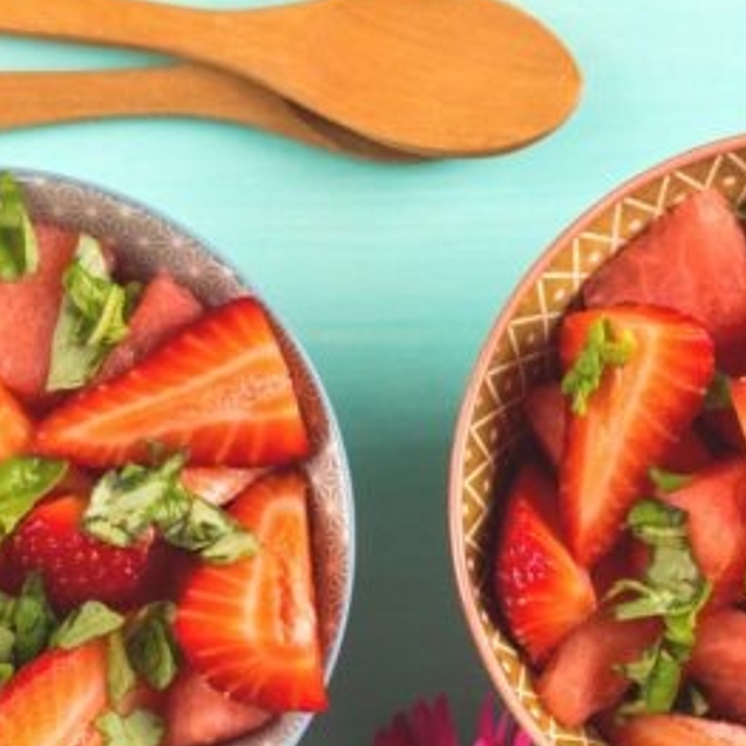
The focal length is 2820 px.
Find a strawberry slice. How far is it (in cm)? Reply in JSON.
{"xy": [191, 401], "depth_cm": 48.6}
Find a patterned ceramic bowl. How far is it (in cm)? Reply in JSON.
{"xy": [529, 355], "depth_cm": 49.2}
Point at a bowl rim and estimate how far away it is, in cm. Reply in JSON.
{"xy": [475, 591], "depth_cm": 48.2}
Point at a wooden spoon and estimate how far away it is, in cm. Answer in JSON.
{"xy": [279, 49], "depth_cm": 54.2}
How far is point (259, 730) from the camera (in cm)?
49.5
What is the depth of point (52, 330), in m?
0.496
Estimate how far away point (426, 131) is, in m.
0.540
